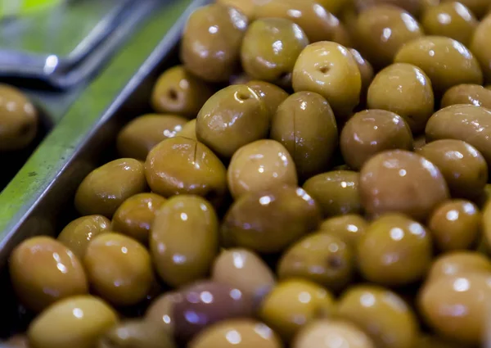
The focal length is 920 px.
At full length, the oval olive at x=270, y=219 measures close to 2.5 centimetres.
The oval olive at x=270, y=219 has a width of 1.6 centimetres.
